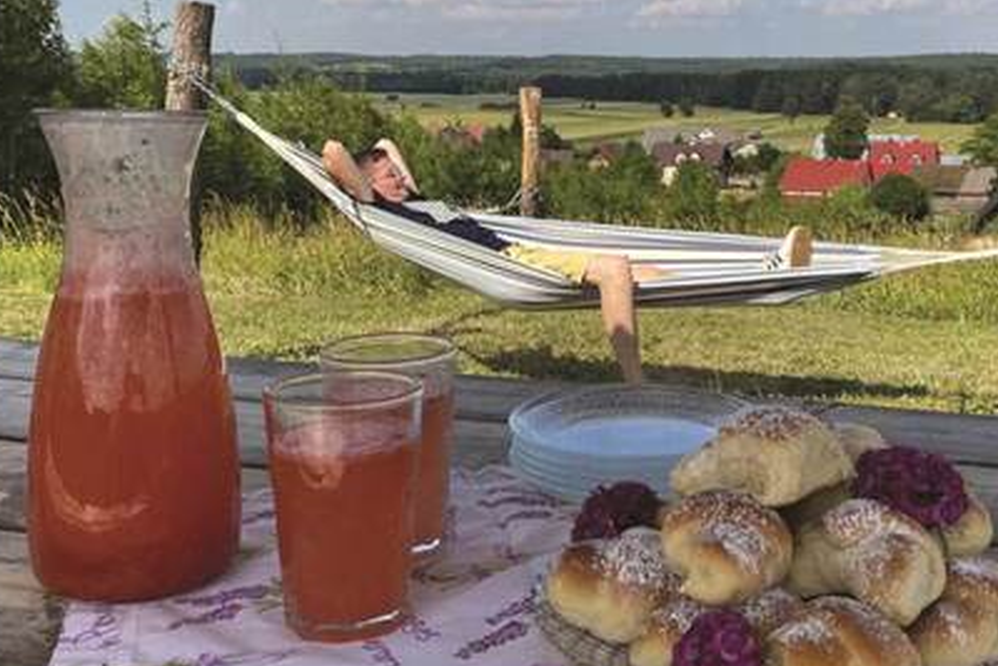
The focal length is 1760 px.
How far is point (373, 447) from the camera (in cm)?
94.2
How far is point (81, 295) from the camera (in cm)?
98.8
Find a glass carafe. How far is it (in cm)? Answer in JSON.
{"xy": [128, 375], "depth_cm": 98.1}
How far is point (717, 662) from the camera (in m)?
0.83
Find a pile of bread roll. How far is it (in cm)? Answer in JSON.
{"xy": [797, 572], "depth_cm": 90.6}
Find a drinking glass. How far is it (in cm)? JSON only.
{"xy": [343, 497], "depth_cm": 94.0}
